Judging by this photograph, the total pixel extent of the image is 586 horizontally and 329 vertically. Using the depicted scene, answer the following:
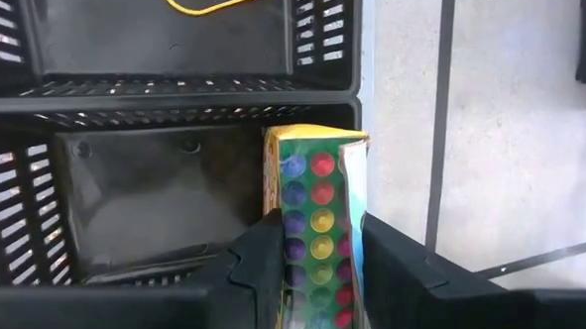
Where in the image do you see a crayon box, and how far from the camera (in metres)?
(315, 233), 0.093 metres

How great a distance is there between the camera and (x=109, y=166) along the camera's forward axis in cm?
16.7

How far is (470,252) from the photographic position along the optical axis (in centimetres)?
166.6

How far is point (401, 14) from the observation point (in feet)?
4.21

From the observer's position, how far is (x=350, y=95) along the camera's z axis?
5.82 inches

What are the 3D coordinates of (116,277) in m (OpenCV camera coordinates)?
(-0.099, 0.064, 0.178)

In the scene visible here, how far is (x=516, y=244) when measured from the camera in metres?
1.79

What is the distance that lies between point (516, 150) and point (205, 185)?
191.0 centimetres

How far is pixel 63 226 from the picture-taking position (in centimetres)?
16.2

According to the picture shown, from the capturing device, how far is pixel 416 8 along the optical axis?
4.280 feet

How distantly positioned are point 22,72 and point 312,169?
0.14m

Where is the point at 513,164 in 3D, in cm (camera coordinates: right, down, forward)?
(115.5, -0.2, 166.6)

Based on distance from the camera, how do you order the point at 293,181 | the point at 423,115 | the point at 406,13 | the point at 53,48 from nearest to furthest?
1. the point at 293,181
2. the point at 53,48
3. the point at 406,13
4. the point at 423,115

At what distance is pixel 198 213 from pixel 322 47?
115 millimetres

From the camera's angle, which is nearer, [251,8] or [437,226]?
[251,8]

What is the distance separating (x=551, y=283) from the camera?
197.6 cm

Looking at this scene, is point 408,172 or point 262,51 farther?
point 408,172

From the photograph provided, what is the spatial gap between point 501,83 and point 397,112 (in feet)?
2.04
